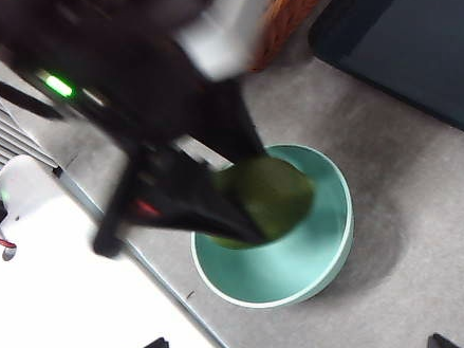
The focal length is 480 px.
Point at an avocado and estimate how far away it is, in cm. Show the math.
Pixel: (265, 196)
Edges: (241, 162), (299, 221)
Span in pixels = √((299 - 241)² + (221 - 162)²) = 83 px
Actual span ≈ 4.9 cm
Distance from the camera = focal length × actual span / span in pixels = 480 × 4.9 / 83 = 28.3 cm
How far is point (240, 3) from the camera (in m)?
0.186
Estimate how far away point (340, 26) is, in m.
0.425
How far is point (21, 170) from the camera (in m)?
0.524
